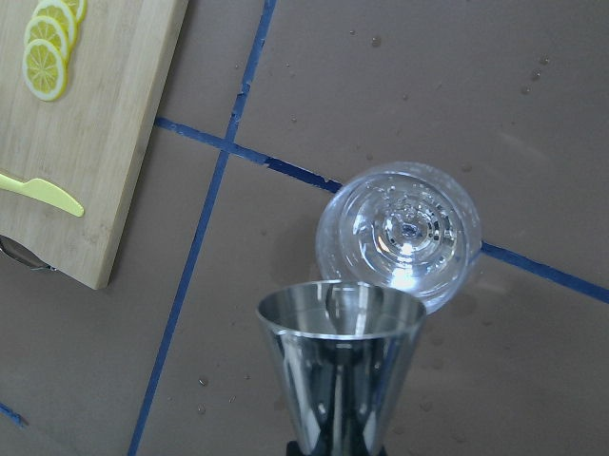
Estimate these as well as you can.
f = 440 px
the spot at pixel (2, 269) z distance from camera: 52.3 centimetres
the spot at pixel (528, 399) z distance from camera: 35.3 centimetres
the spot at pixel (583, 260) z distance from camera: 33.3 centimetres
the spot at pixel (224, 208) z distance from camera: 42.5 centimetres
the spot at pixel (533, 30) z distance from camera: 33.1 centimetres
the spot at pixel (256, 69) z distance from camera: 40.2 centimetres
